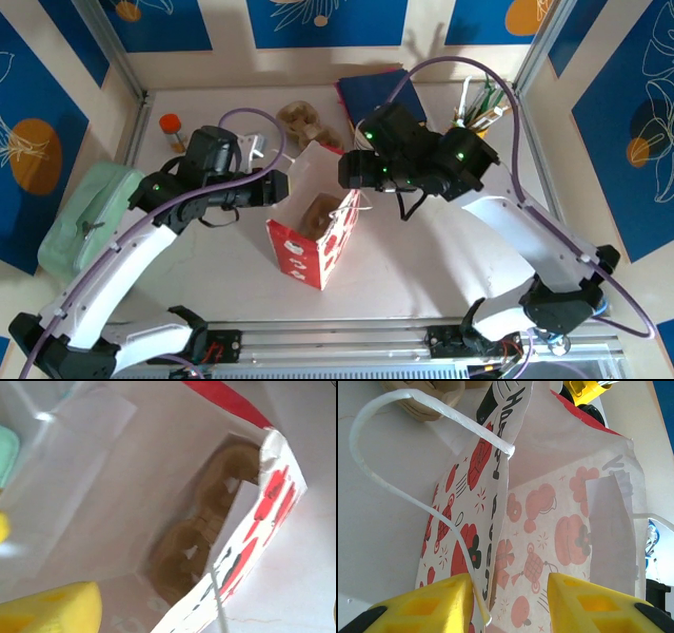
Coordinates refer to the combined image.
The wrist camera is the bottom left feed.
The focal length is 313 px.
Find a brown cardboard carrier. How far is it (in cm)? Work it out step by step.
Pixel: (207, 511)
Edges: (157, 592), (252, 445)
Apparent size = sqrt((252 - 157)**2 + (592 - 445)**2) = 175 px
Actual size ~ 22.0 cm
Distance from the camera = focal length * actual size / apparent size = 313 * 22.0 / 175 = 39.3 cm
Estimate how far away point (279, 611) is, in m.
0.381
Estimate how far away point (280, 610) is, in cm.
38.1
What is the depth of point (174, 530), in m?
0.404
